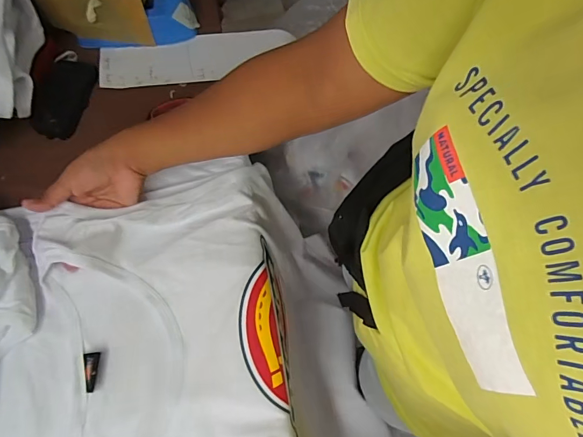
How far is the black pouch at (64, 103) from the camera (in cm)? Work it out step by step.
Edge pixels: (76, 59), (46, 138)
True span ≈ 11.0 cm
Apparent span = √((76 - 46)² + (138 - 59)²) = 85 px
Focal length ≈ 390 px
Distance = focal length · true span / apparent span = 390 · 11.0 / 85 = 50.5 cm
